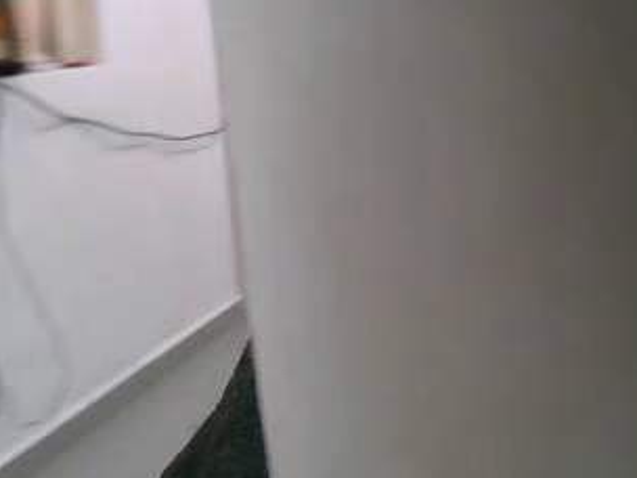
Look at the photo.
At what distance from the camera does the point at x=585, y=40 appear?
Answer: Roughly 4.1 cm from the viewpoint.
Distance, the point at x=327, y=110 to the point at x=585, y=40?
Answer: Roughly 1.5 cm in a straight line.
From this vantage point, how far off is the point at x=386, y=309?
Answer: It's roughly 5.1 cm from the lens.
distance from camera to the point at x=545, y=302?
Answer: Depth: 4.6 cm.
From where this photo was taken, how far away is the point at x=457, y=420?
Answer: It's about 5.1 cm away.
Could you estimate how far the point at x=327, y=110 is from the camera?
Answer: Close to 4.9 cm.
